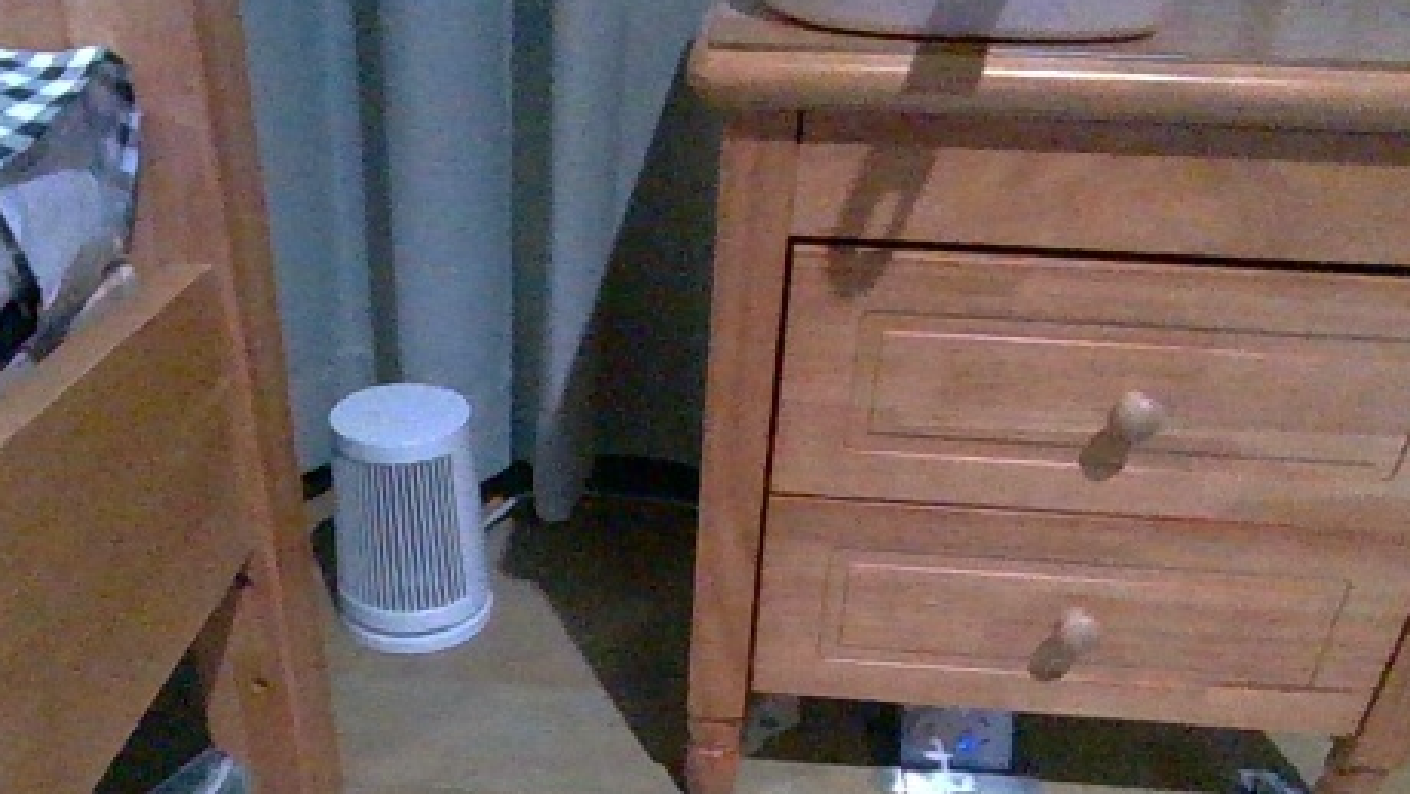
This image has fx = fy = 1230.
Prompt: The small white heater: how wide? I need it in centimetres. Tell me briefly.
Response: Somewhere near 11.1 centimetres.

Prompt: What's the span of the small white heater along its longest direction? I need it in centimetres. Answer in a sentence.
Response: It comes to about 21.1 centimetres.

Prompt: Camera distance of the small white heater? I need it in centimetres. Tell me briefly.
Response: Depth: 89.9 centimetres.

